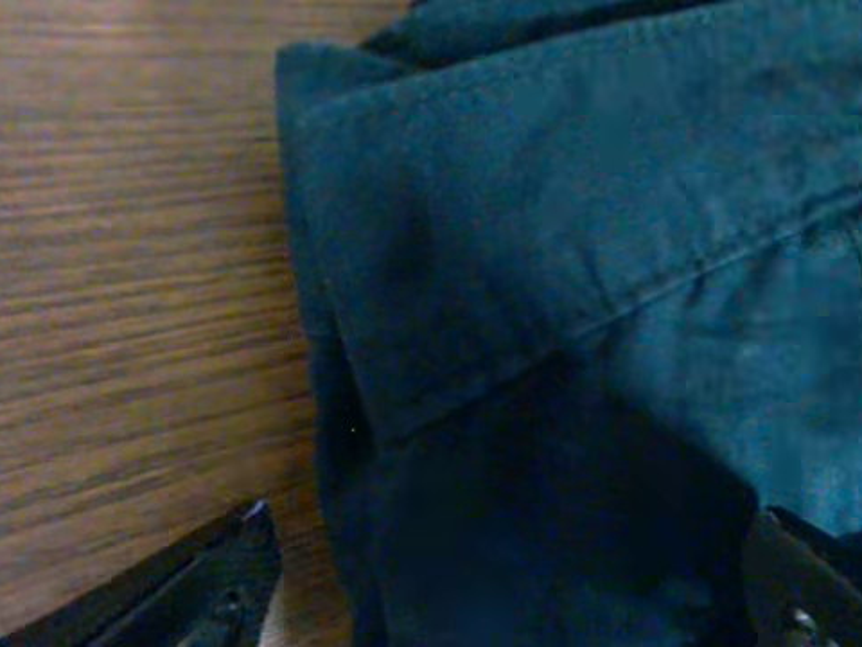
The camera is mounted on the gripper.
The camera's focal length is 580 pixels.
- Compute the distance along the gripper's forward axis from the finger tips to the dark blue garment @ x=659, y=234.
A. 23 millimeters
B. 5 millimeters
C. 11 millimeters
D. 48 millimeters
- D.
- lateral offset of the dark blue garment @ x=659, y=234 from the gripper fingers?
A. right by 32 millimeters
B. left by 32 millimeters
- A.
- End effector frame, image vertical: up or down toward the dark blue garment @ x=659, y=234?
A. down
B. up
- B.
